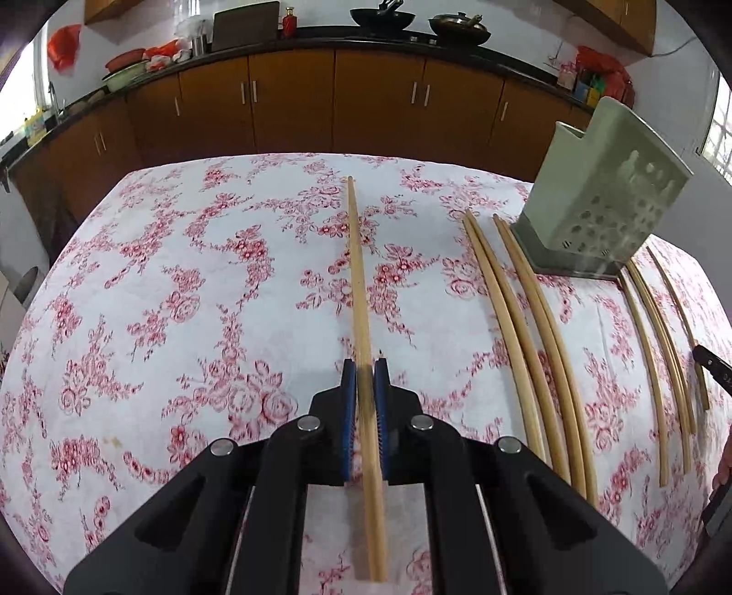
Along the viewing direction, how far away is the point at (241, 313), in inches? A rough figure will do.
The depth is 6 in.
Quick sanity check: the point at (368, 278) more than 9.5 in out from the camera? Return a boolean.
False
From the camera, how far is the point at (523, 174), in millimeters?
The camera is 1240 mm from the point at (523, 174).
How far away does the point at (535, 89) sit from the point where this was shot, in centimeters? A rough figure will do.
That's 85 cm.
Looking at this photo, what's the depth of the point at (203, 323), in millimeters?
The camera is 136 mm from the point at (203, 323).
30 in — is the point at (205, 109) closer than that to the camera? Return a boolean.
False
